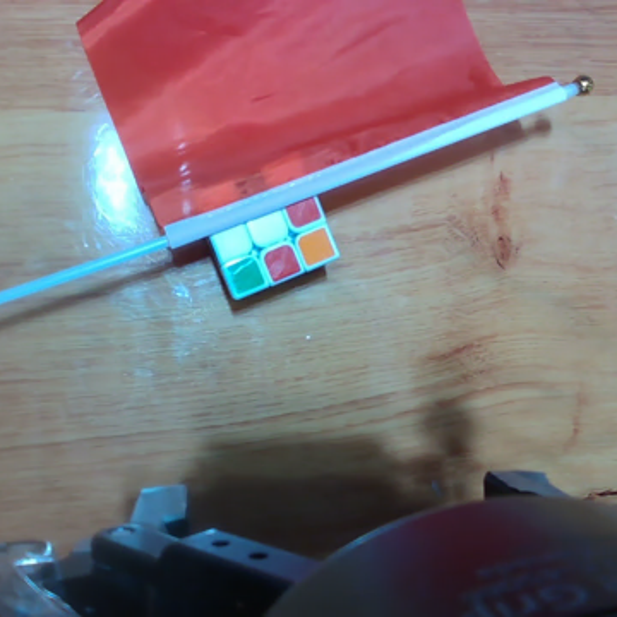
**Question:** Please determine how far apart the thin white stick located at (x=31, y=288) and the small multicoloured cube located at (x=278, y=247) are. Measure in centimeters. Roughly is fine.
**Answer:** 12

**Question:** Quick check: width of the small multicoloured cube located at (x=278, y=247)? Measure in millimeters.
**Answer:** 32

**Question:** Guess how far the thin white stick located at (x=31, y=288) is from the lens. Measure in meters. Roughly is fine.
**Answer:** 0.37

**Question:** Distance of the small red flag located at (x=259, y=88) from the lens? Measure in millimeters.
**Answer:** 417

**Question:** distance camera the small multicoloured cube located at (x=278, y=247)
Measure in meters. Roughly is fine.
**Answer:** 0.37

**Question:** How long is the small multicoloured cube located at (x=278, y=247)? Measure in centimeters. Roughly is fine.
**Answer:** 6

